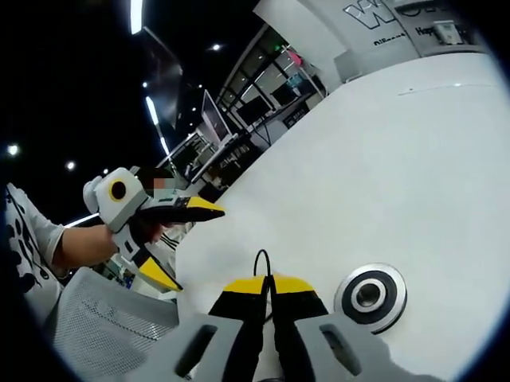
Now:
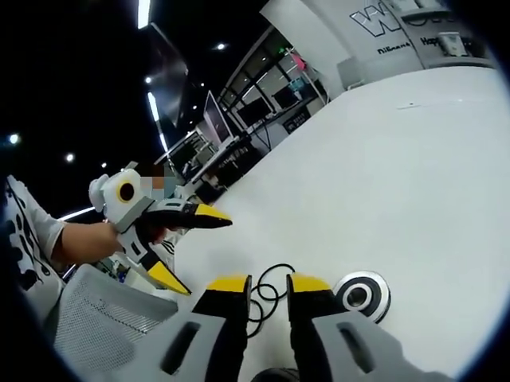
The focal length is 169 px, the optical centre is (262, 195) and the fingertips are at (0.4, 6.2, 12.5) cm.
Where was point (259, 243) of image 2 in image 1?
[259, 238]
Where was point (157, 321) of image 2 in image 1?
[157, 324]
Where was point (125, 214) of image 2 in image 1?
[118, 213]
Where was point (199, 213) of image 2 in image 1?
[191, 206]
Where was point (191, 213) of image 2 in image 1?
[183, 206]
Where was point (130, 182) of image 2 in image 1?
[121, 180]
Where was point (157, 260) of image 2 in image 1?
[148, 257]
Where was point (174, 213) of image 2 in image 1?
[167, 208]
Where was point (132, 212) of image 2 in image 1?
[125, 210]
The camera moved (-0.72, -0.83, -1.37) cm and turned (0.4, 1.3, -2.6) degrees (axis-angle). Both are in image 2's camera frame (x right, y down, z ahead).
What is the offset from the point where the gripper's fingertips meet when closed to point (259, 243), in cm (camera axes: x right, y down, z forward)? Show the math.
In image 1: (259, 238)
Lens distortion: small
With the camera's turn undone = (259, 238) rotated by (-0.4, -1.3, 2.6) degrees = (253, 239)
Disparity in x = 253 - 259 = -6 px, too small to triangulate
Depth ≈ 22.3 cm
Right of the camera ≈ -0.5 cm
Down from the camera ≈ 6.6 cm
From the fingertips = (right, down, depth) - fingertips = (-0.5, 6.6, 22.3) - (0.4, 6.2, 12.5) = (-0.9, 0.4, 9.8) cm
If I closed now, would that point be between the fingertips? no
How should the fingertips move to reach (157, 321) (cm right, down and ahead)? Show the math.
In image 1: (157, 324)
Lens distortion: too large to triangulate
Depth ≈ 16.8 cm
Right of the camera ≈ -16.5 cm
Down from the camera ≈ 19.6 cm
From the fingertips = (right, down, depth) - fingertips = (-16.5, 19.6, 16.8) - (0.4, 6.2, 12.5) = (-16.9, 13.4, 4.3) cm
If I closed now, would that point be between the fingertips? no
